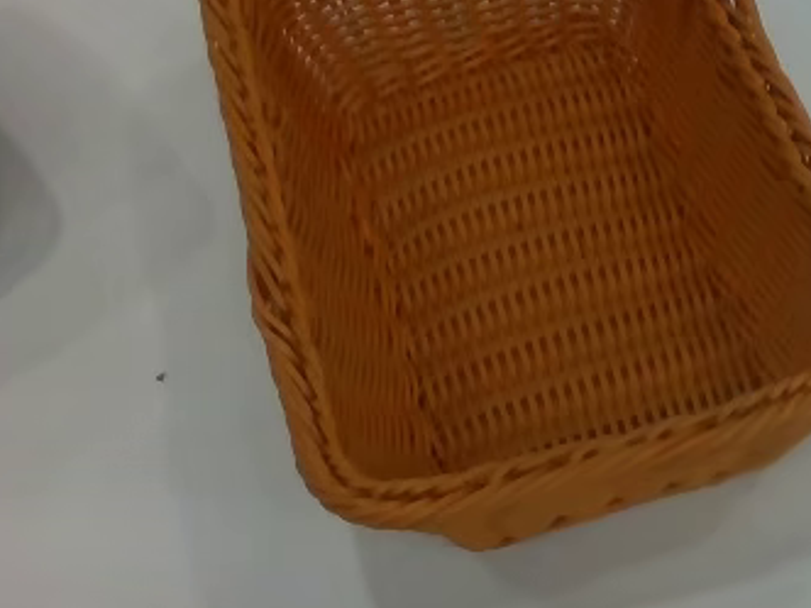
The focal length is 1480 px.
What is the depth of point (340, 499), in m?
0.439
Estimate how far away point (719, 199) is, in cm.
56.9
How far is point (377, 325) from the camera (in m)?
0.552
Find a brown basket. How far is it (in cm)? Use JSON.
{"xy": [570, 267], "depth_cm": 57.9}
